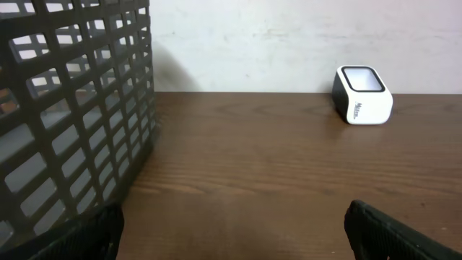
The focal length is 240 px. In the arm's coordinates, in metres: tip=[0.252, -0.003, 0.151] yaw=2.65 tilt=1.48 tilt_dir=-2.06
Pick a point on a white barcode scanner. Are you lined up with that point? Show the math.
White barcode scanner: at (362, 94)
Where the gripper would land, going straight down: below the picture
Offset right in the picture ≈ 0.249 m
Offset up in the picture ≈ 0.355 m
Picture right, in the arm's axes = (cos(yaw), sin(yaw)) = (cos(2.65), sin(2.65)) = (-0.882, 0.472)
Picture up, in the arm's axes = (-sin(yaw), cos(yaw)) = (-0.472, -0.882)
Move = offset right * picture right + offset up * picture up = 0.249 * (-0.882, 0.472) + 0.355 * (-0.472, -0.882) = (-0.387, -0.196) m
New position = tip + move = (0.252, -0.003) + (-0.387, -0.196) = (-0.135, -0.199) m
Distance to move = sqrt((-0.387)^2 + (-0.196)^2) = 0.434 m
Lined up (within 0.02 m)? 0.434 >= 0.02, so no
